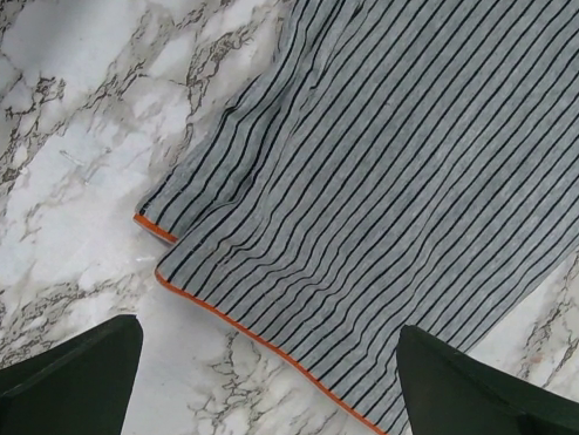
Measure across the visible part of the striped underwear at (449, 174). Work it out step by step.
True size ≈ 16.9 cm
Edges: (279, 45), (561, 260)
Size in pixels = √((561 − 279)² + (260 − 45)²) = 355 px
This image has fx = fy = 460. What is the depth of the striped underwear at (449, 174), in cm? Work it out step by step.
Depth = focal length × true size ÷ size in pixels = 460 × 16.9 ÷ 355 = 21.9 cm
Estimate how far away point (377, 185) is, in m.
0.21
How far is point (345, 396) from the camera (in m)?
0.23
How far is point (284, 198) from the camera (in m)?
0.21
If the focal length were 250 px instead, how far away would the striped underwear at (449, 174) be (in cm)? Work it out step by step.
Depth = focal length × true size ÷ size in pixels = 250 × 16.9 ÷ 355 = 11.9 cm
